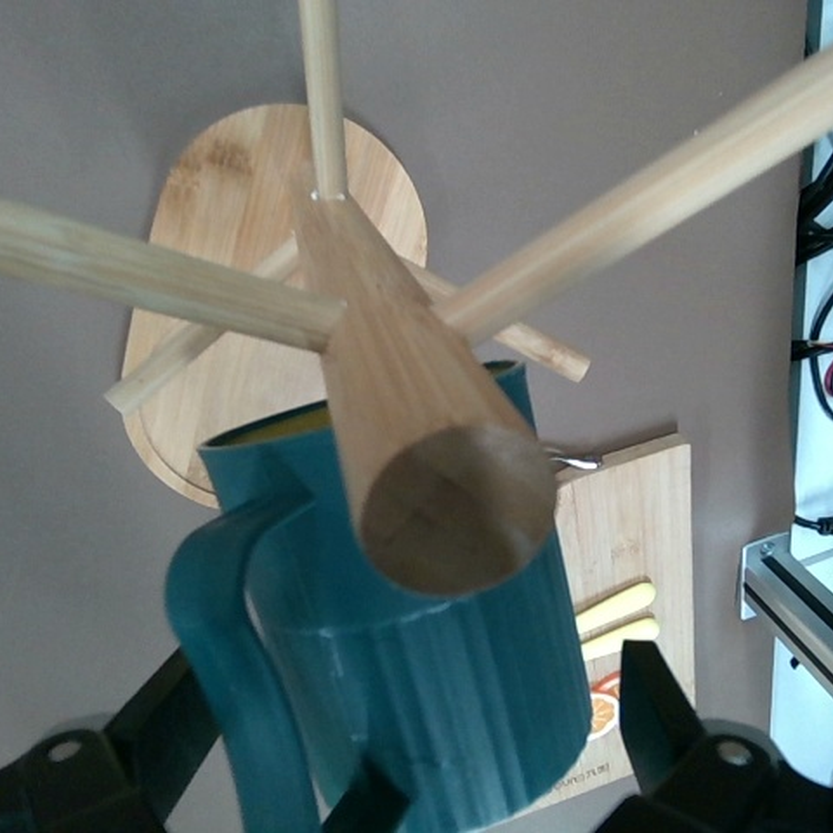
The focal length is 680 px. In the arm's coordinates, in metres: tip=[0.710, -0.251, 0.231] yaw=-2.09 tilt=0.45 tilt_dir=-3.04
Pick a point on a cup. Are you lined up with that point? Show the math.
Cup: pixel (424, 677)
Going straight down, the gripper lands at: (421, 678)
Gap right in the picture ~ -0.005 m
Gap up in the picture ~ 0.033 m
Picture right, in the arm's axes = (cos(yaw), sin(yaw)) = (cos(-2.09), sin(-2.09)) = (-0.496, -0.868)
Picture up, in the arm's axes = (-sin(yaw), cos(yaw)) = (0.868, -0.496)
Move = gap right * picture right + gap up * picture up = -0.005 * (-0.496, -0.868) + 0.033 * (0.868, -0.496) = (0.031, -0.012) m
Target = tip + move = (0.710, -0.251) + (0.031, -0.012) = (0.741, -0.263) m
Length of the move = sqrt(0.031**2 + (-0.012)**2) = 0.033 m
Lined up (within 0.02 m)? 0.033 >= 0.02, so no
